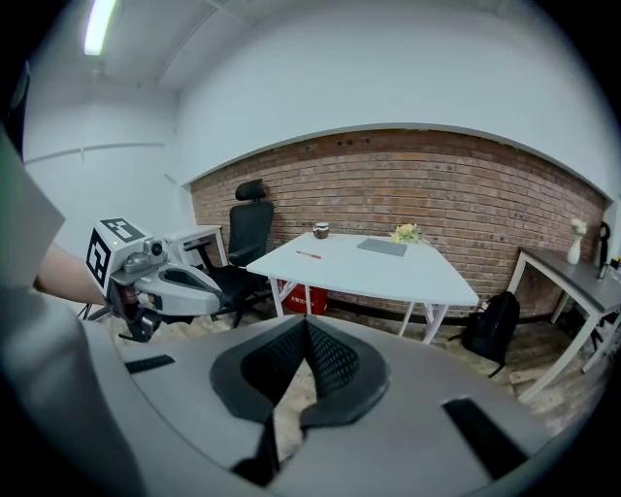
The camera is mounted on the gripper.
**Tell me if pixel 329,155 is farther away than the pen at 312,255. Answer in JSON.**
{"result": true}

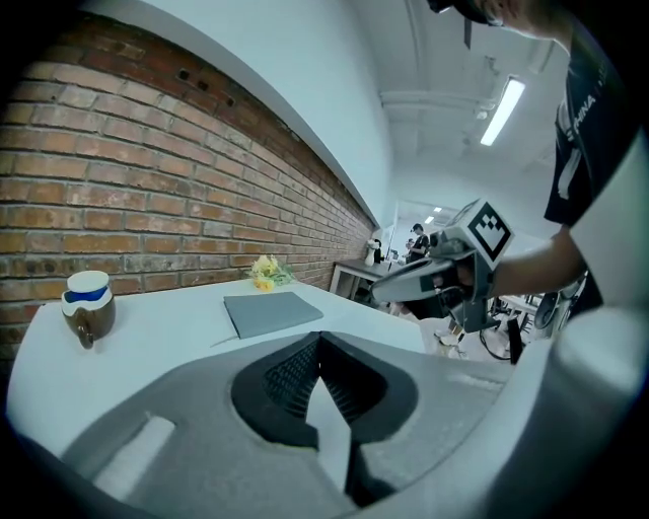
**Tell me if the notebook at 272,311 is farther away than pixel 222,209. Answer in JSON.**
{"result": false}

